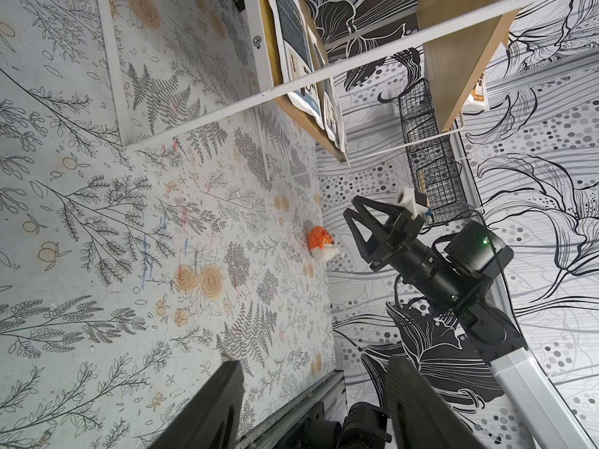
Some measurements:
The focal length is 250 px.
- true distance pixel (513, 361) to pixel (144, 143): 0.523m
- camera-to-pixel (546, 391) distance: 0.321m
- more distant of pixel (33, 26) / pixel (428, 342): pixel (428, 342)
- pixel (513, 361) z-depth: 0.330m
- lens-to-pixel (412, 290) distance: 0.745m
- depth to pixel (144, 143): 0.273m
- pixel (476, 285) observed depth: 0.353m
